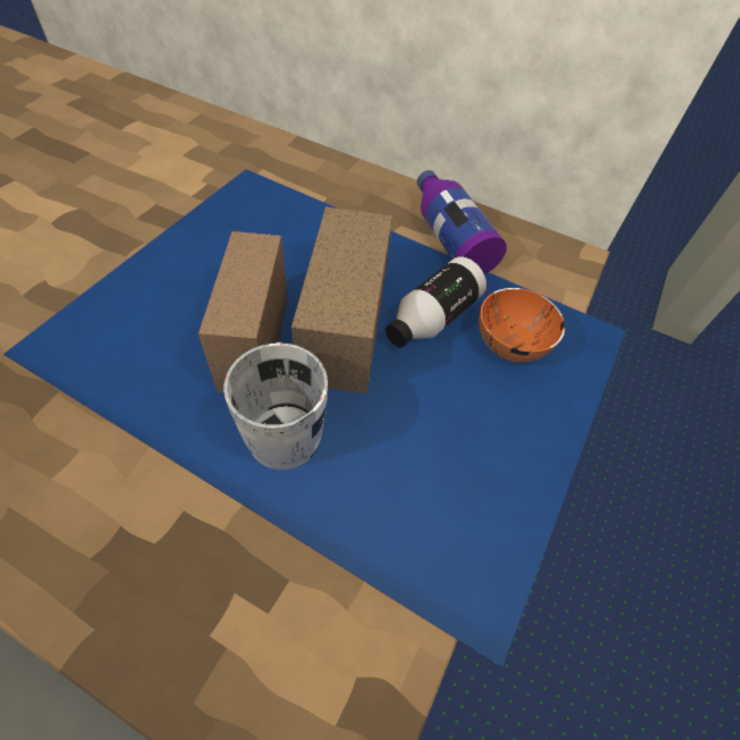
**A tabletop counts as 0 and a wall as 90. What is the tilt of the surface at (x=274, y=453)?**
85 degrees

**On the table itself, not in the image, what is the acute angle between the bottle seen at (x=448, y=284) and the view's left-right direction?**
47 degrees

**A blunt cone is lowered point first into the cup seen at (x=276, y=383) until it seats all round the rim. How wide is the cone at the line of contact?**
8cm

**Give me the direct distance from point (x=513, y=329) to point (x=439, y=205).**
20cm

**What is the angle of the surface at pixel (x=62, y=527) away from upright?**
90 degrees

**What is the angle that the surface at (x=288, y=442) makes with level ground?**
87 degrees

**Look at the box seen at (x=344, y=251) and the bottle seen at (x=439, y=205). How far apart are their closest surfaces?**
9cm

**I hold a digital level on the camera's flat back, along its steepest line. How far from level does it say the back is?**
36 degrees

